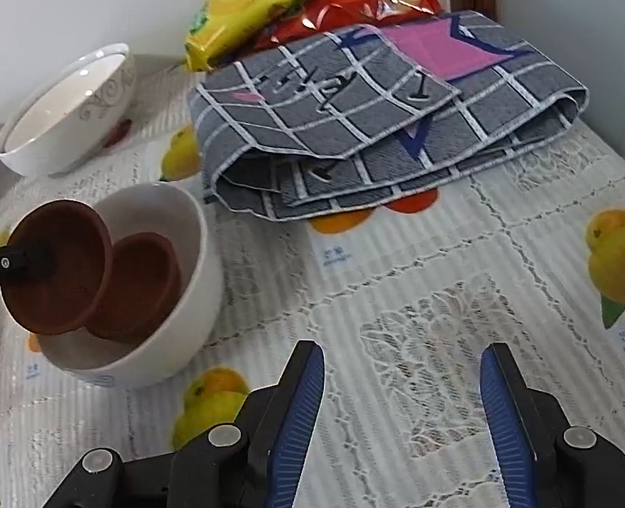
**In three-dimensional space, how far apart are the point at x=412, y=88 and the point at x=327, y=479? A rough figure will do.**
approximately 0.26 m

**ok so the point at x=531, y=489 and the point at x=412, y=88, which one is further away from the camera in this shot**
the point at x=412, y=88

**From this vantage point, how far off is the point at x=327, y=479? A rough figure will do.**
approximately 0.18 m

